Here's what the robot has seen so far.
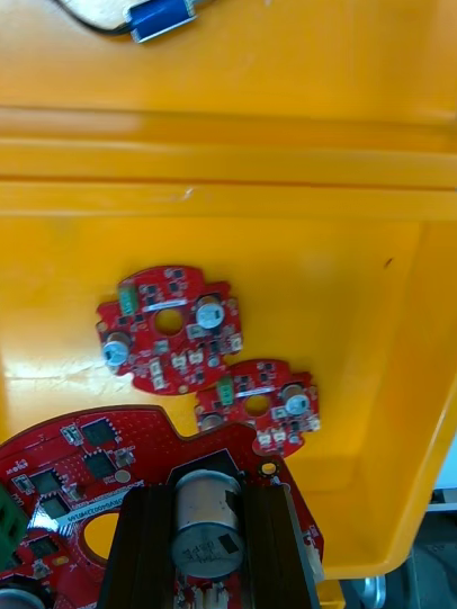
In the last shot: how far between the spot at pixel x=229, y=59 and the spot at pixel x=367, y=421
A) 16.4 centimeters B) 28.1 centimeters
B
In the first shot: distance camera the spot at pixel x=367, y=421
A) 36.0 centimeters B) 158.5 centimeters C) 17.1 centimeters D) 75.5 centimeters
A
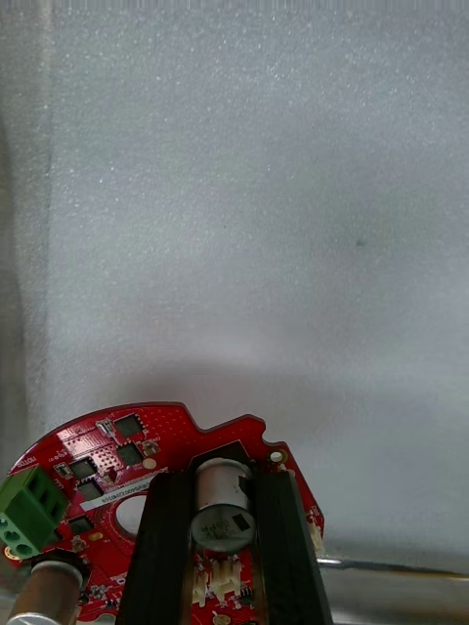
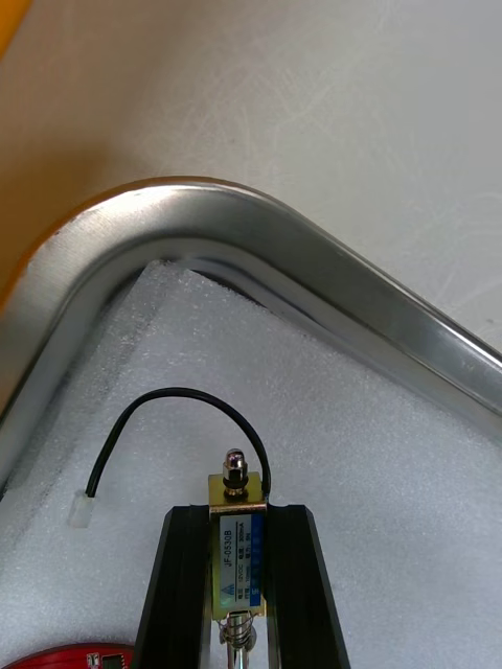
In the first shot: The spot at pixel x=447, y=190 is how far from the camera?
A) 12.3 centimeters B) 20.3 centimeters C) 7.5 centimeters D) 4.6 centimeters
B
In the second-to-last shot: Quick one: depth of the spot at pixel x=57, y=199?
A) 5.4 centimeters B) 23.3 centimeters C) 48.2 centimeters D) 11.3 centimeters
D
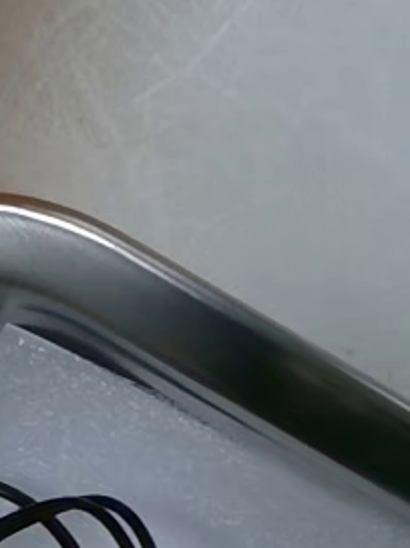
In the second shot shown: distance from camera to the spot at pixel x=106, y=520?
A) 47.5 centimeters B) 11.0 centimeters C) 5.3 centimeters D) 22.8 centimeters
B
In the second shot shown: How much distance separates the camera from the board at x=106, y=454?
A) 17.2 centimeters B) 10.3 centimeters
B
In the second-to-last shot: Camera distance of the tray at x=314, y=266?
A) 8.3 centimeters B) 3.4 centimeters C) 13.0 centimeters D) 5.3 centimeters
A
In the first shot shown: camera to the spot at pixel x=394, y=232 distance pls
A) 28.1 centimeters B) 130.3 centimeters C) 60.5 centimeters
A
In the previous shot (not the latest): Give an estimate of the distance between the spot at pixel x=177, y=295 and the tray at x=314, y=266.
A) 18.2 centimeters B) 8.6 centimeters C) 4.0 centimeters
C
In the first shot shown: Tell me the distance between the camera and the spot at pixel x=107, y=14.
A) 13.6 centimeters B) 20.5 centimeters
B
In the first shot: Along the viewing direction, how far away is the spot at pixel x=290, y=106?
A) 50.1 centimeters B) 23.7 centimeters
B
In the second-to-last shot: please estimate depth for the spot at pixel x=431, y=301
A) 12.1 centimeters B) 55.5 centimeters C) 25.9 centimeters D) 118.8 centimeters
A
